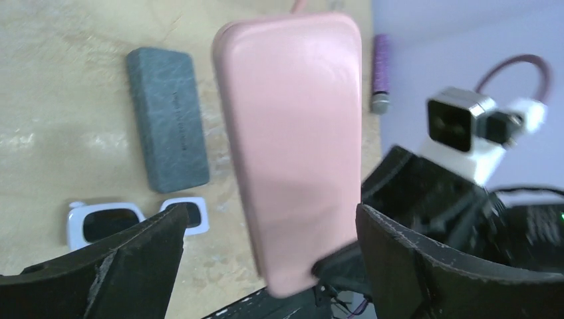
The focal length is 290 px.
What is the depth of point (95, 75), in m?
0.296
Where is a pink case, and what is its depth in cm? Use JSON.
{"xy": [289, 133], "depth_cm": 13.3}
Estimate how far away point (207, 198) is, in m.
0.389
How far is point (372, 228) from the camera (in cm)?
12.2
